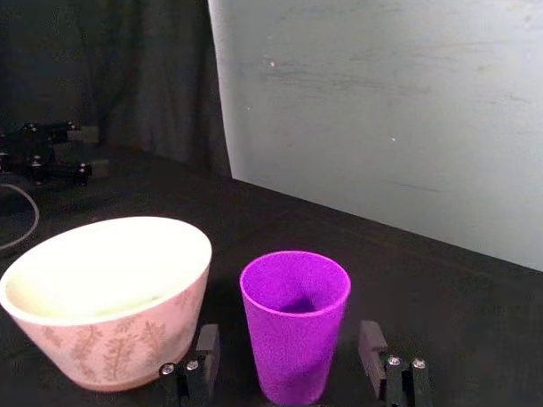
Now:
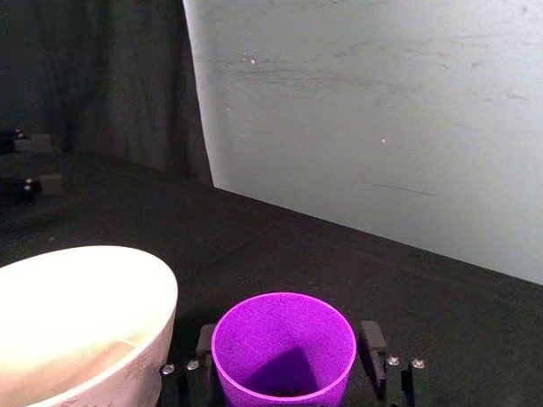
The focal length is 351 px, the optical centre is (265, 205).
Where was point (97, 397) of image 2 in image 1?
[155, 317]
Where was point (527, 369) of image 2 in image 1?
[500, 329]
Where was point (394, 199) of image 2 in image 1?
[403, 195]
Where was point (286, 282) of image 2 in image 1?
hidden
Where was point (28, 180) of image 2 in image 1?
[82, 164]
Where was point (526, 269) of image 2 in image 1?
[527, 263]
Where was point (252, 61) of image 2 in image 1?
[272, 64]
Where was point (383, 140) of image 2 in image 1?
[393, 139]
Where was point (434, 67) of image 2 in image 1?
[442, 71]
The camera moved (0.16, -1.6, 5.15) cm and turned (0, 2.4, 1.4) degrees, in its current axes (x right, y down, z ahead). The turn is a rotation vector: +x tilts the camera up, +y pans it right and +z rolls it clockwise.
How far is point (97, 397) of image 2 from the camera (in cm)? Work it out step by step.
Match in image 1: (155, 317)
Lens distortion: small
With the camera's turn undone = (155, 317) rotated by (0, -2.4, -1.4) degrees = (141, 321)
Disparity in y = 321 - 397 = -76 px
Pixels from centre = 321 - 205 = 116 px
Depth = (focal length · move down - pixels from centre · move ahead) / disparity = (351 · (-1.6) - 116 · 5.15) / (-76) = (-561.6 - 597.4) / (-76) = -1159 / (-76) = 15.2 cm
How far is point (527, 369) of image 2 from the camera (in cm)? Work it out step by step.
Match in image 1: (500, 329)
Lens distortion: small
With the camera's turn undone = (500, 329) rotated by (0, -2.4, -1.4) degrees = (482, 320)
Disparity in y = 320 - 369 = -49 px
Pixels from centre = 320 - 205 = 115 px
Depth = (focal length · move down - pixels from centre · move ahead) / disparity = (351 · (-1.6) - 115 · 5.15) / (-49) = (-561.6 - 592.25) / (-49) = -1153.85 / (-49) = 23.5 cm
